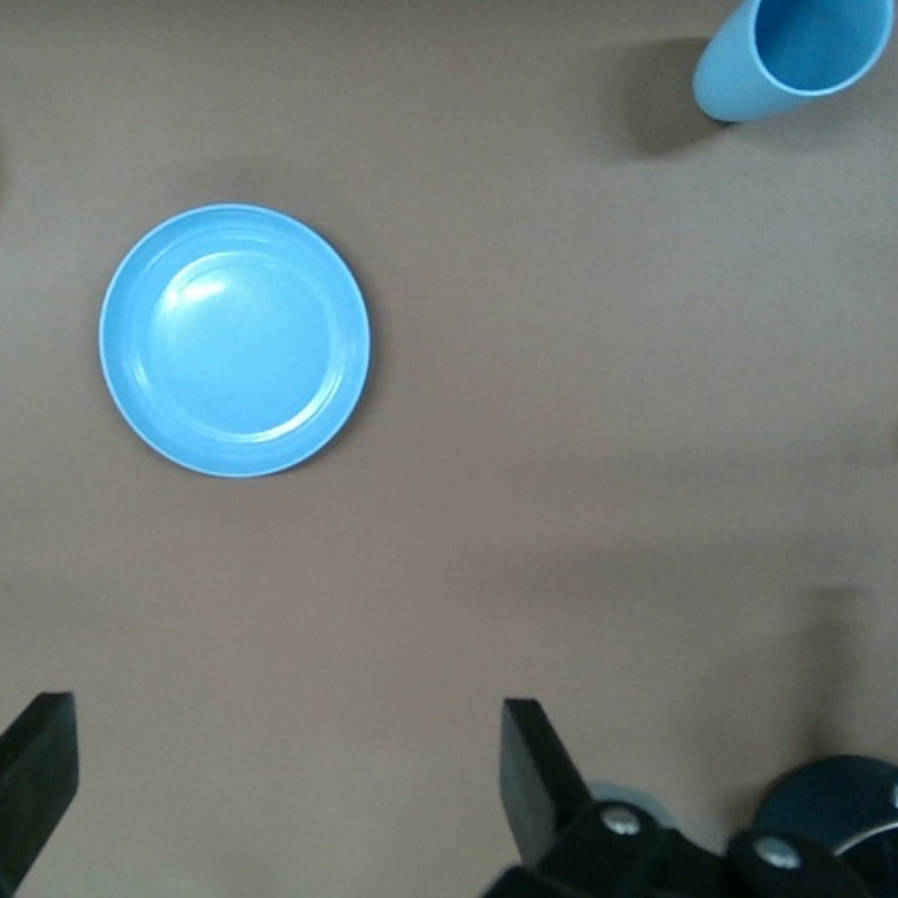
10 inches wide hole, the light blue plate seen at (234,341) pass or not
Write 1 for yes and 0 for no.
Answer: 1
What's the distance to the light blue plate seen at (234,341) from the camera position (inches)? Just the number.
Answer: 21.6
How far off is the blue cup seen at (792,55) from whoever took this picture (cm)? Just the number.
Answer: 47.4
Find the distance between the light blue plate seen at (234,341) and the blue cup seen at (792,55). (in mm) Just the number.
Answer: 425
